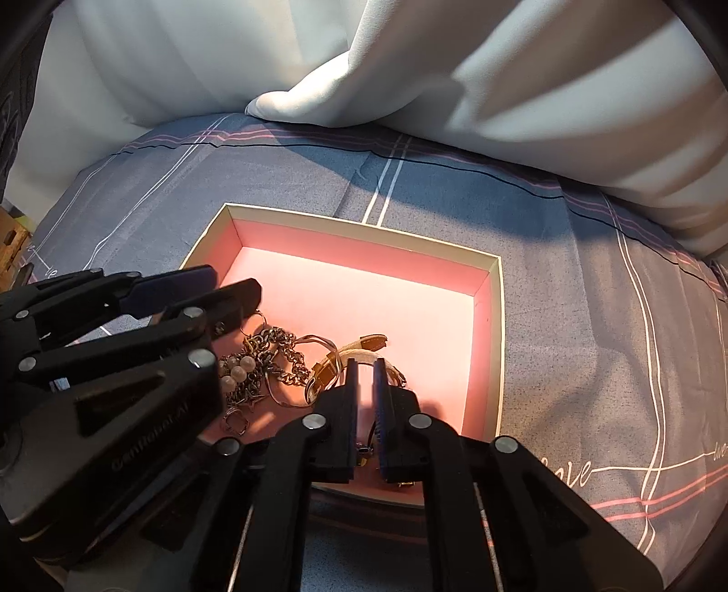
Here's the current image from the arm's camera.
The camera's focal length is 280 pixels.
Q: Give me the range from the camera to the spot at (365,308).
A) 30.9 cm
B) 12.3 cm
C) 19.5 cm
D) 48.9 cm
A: C) 19.5 cm
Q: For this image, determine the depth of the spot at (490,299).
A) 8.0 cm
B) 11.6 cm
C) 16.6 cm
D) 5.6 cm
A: C) 16.6 cm
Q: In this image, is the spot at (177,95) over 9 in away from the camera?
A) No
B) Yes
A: B) Yes
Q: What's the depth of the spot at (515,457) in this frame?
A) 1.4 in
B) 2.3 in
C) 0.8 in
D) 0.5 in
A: B) 2.3 in
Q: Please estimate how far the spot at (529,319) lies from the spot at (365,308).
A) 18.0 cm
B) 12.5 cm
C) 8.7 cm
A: B) 12.5 cm
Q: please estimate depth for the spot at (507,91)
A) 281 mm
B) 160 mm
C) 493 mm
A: B) 160 mm
